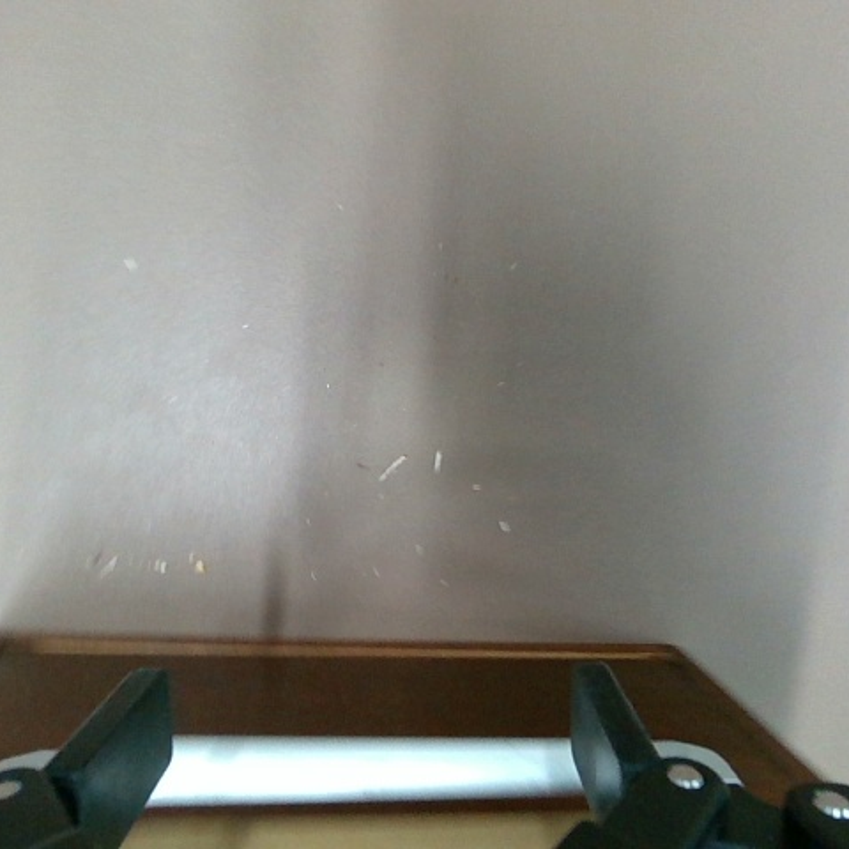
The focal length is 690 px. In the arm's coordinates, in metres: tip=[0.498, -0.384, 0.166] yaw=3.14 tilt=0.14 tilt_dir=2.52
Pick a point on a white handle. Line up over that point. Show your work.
White handle: pixel (375, 768)
Where the gripper would land: (355, 500)
Gap right in the image ≈ 0.001 m
Gap up in the image ≈ -0.040 m
Image right, in the arm's axes = (cos(yaw), sin(yaw)) = (cos(3.14), sin(3.14)) = (-1.000, 0.002)
Image up, in the arm's axes = (-sin(yaw), cos(yaw)) = (-0.002, -1.000)
Move = gap right · image right + gap up · image up = 0.001 · (-1.000, 0.002) + (-0.040) · (-0.002, -1.000) = (-0.001, 0.040) m
Target = tip + move = (0.498, -0.384) + (-0.001, 0.040) = (0.497, -0.344) m
Distance to move = √((-0.001)² + 0.040²) = 0.040 m
Lined up before moving (within 0.02 m)? 0.040 ≥ 0.02, so no
